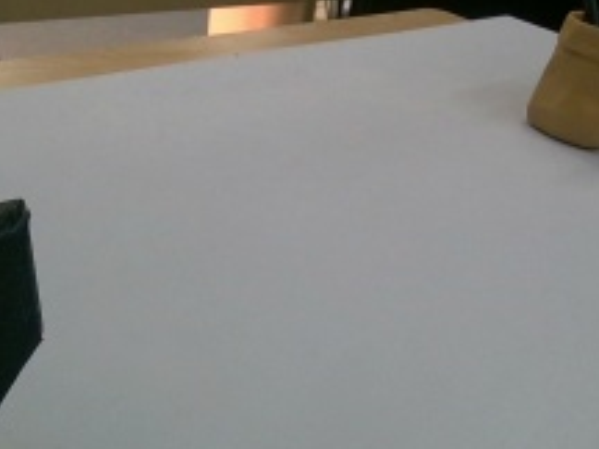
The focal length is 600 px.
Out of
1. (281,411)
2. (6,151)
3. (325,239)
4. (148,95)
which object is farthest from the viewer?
(148,95)

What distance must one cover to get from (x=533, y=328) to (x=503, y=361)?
29mm

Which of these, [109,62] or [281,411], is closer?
[281,411]

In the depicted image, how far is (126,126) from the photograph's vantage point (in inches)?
13.73

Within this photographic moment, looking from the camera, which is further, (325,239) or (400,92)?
(400,92)

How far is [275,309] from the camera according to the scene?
239 mm

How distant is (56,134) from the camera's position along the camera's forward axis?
1.075ft

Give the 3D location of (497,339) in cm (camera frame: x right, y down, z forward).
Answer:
(7.9, 4.6, 24.5)

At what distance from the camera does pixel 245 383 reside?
0.676 ft

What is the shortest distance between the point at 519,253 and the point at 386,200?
7.1 centimetres

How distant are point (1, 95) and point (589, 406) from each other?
1.139ft

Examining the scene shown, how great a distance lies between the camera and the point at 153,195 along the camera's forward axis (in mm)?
292

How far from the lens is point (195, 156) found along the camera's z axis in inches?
13.00

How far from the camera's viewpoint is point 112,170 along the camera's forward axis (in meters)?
0.306

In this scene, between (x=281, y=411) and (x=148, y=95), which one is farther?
(x=148, y=95)

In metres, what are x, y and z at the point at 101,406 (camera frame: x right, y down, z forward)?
(-0.063, 0.058, 0.189)

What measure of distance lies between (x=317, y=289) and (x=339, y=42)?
0.351m

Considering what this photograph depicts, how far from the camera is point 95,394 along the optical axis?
0.192 meters

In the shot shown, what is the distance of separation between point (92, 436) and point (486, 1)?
4.476ft

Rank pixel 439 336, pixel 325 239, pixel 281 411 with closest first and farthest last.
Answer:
pixel 281 411 < pixel 439 336 < pixel 325 239

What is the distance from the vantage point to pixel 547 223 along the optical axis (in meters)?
0.329

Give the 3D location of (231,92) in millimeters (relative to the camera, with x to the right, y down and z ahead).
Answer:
(-47, -91, 411)

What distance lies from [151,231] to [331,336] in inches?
3.77
